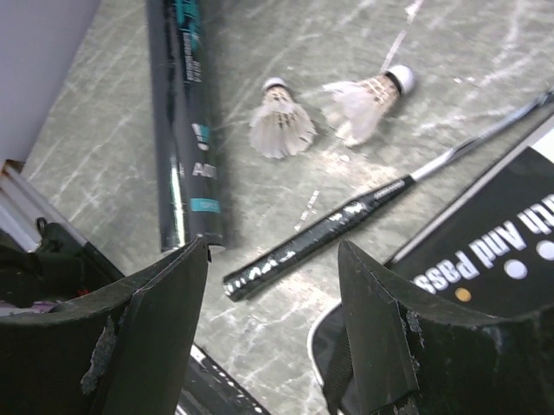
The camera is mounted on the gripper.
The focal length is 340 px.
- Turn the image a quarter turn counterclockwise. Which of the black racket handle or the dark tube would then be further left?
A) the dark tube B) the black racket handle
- A)
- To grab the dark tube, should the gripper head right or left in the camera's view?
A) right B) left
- B)
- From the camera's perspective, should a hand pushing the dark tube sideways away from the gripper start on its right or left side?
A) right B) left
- A)
